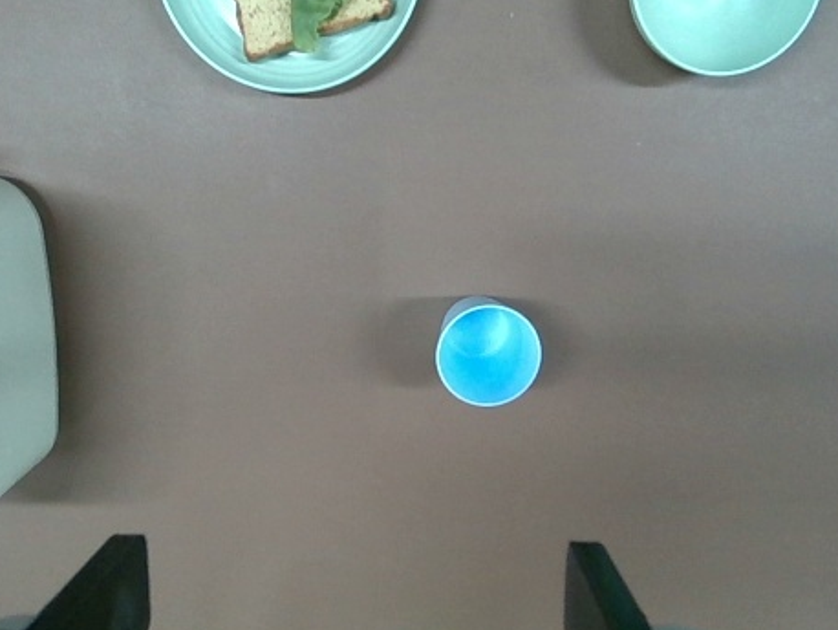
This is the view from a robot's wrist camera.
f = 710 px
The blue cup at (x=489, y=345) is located 43 cm from the end effector's fingertips.
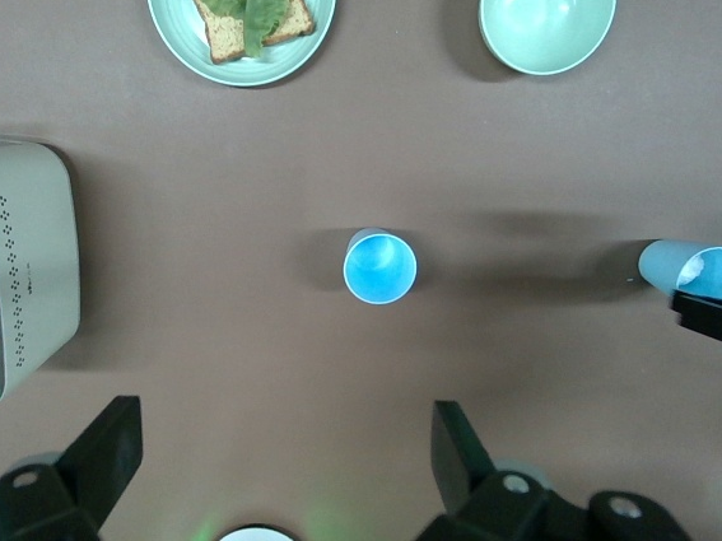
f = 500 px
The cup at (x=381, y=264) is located 43 cm from the end effector's fingertips.
